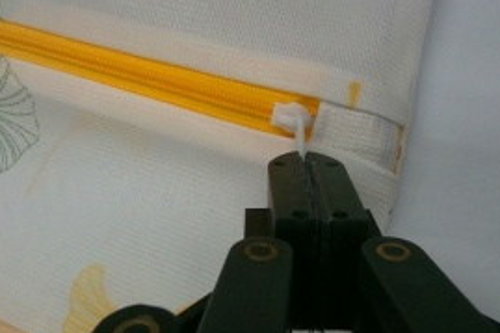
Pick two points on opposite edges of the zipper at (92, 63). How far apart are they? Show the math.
Real size ≈ 1.4 cm
Edge pixels: (88, 79), (97, 45)
Size in the image = sqrt((97 - 88)^2 + (79 - 45)^2) = 35 px
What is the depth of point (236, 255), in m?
0.070
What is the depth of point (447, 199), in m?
0.118
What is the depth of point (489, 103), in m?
0.121
